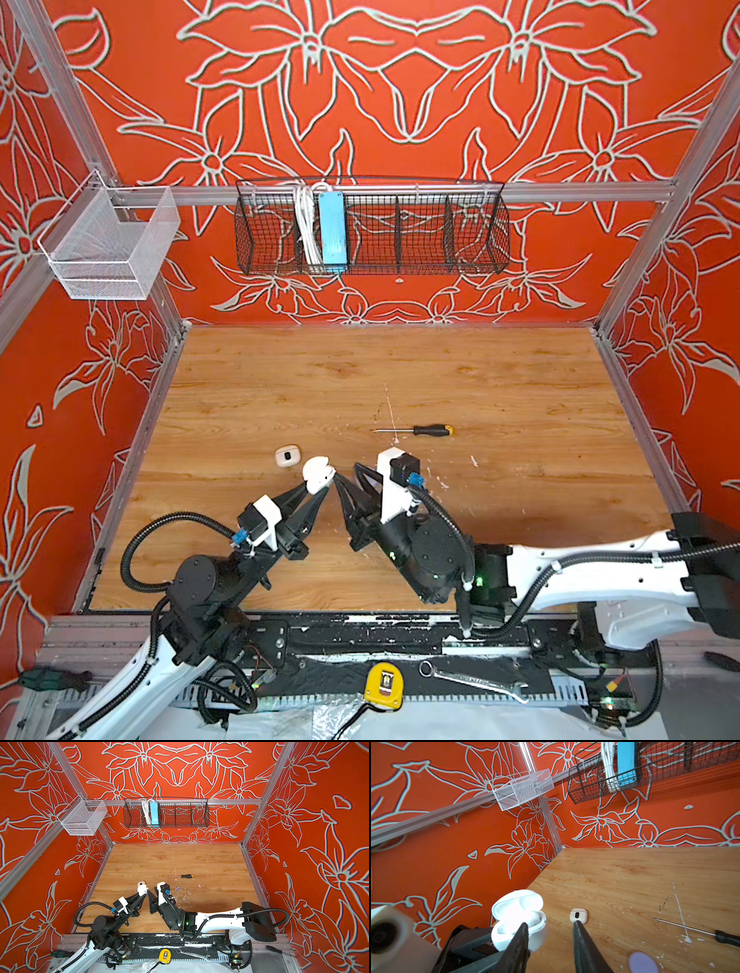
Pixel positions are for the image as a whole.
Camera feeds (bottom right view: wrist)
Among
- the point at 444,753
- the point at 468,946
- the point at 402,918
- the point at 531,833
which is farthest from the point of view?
the point at 531,833

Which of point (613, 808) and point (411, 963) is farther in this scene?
point (613, 808)

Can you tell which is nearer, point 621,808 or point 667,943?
point 667,943

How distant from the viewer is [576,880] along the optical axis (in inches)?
22.13

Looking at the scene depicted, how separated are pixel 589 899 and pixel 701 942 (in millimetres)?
258

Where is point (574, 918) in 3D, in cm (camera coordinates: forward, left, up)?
(39.1, -7.1, -18.4)

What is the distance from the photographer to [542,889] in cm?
59.7

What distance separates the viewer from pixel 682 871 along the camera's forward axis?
1.347ft

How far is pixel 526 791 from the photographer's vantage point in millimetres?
524

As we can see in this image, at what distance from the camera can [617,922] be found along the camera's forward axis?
35.7 cm

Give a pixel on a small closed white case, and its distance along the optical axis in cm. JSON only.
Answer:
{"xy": [578, 915], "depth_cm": 39.2}

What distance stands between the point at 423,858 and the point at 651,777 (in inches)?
31.49

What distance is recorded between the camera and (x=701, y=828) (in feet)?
1.528

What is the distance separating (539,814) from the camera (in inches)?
31.43

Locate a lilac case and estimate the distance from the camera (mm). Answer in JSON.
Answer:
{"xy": [643, 961], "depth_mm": 258}

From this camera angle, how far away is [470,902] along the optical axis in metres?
0.522

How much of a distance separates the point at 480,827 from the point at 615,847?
63.8cm

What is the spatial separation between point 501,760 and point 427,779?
319 mm

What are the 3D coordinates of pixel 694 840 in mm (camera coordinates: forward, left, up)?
(494, -548, 45)
